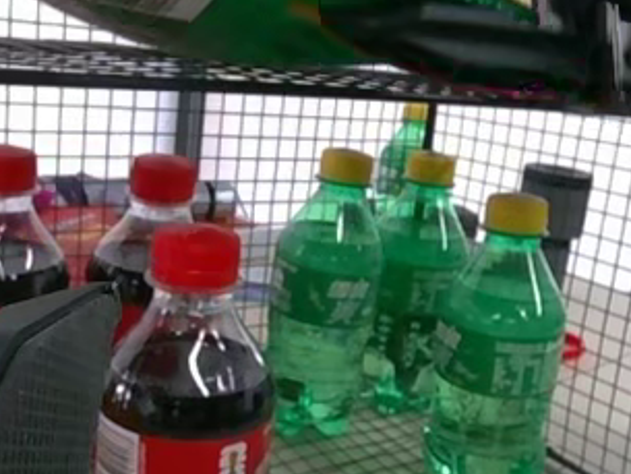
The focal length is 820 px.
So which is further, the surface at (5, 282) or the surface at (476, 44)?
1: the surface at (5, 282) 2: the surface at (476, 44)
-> 1
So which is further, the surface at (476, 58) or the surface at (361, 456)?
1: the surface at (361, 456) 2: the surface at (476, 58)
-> 1
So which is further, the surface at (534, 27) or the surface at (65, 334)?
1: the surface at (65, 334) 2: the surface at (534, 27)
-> 2
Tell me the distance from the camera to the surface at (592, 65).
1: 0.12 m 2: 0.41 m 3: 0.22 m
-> 3
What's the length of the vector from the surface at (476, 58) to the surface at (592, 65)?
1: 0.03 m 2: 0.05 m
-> 1
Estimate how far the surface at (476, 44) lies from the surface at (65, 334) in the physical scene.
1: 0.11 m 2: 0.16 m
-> 2
